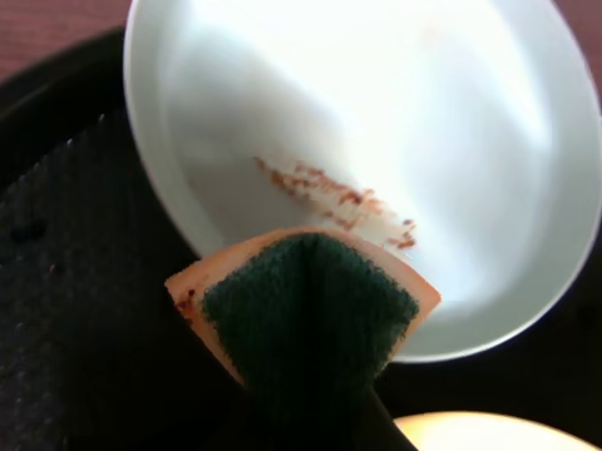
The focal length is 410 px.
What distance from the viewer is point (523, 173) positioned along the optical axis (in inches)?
6.81

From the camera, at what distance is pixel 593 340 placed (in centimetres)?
16.8

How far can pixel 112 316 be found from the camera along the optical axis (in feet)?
0.395

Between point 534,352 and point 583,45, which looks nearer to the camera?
point 534,352

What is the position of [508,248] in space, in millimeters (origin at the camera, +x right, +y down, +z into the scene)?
(84, 9, 163)

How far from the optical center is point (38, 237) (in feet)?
0.401

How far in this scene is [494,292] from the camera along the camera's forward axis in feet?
0.505

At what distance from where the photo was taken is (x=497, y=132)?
0.178 m

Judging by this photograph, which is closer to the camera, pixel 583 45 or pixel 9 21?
pixel 9 21

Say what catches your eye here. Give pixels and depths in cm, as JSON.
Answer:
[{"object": "green-and-orange sponge", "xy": [306, 301], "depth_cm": 7.3}]

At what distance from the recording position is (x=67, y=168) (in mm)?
132

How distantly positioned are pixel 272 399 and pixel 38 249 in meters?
0.094

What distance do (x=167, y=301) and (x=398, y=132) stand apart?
0.374 ft

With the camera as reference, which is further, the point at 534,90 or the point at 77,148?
the point at 534,90

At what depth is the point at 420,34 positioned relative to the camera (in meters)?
0.176

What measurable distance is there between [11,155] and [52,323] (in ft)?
0.170

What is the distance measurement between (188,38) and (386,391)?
0.454 ft

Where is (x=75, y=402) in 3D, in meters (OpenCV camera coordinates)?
(-0.061, 0.048, 0.110)
